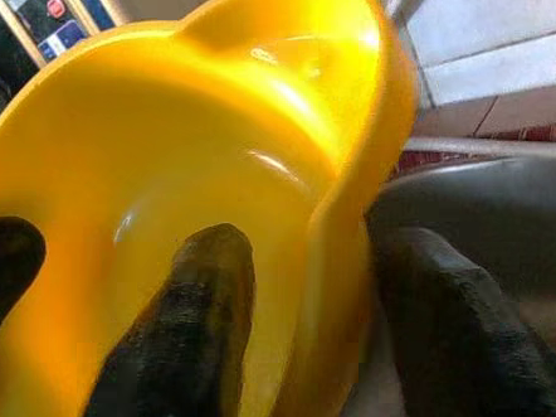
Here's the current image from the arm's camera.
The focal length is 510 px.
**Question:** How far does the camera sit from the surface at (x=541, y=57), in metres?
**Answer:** It's about 0.361 metres away.

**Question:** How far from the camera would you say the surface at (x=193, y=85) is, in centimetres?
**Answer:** That's 12.5 centimetres.

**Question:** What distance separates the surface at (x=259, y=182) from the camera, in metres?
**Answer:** About 0.141 metres.

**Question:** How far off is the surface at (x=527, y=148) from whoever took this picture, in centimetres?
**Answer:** The camera is 31.5 centimetres from the surface at (x=527, y=148).

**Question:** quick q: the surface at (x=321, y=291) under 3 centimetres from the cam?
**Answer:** No

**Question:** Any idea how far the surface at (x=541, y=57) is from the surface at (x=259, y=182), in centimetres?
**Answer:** approx 31.0 centimetres

